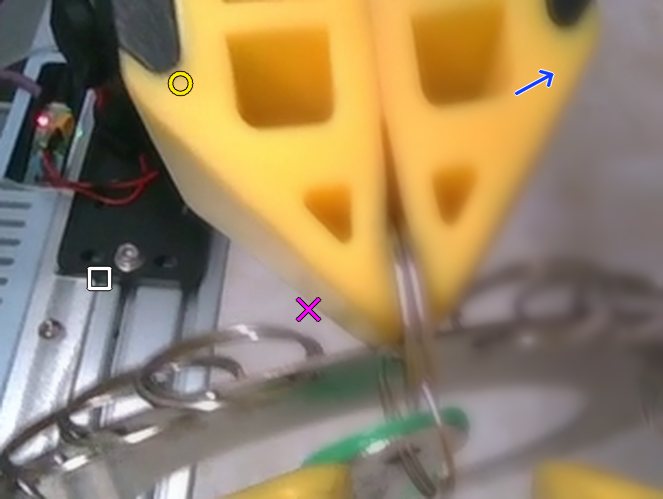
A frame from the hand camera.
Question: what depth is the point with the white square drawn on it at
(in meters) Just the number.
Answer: 0.439

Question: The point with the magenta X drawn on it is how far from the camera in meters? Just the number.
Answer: 0.438

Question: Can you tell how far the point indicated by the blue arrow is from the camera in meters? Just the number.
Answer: 0.088

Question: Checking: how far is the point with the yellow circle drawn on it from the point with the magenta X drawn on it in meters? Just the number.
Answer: 0.354

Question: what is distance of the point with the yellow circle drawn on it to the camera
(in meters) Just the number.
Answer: 0.086

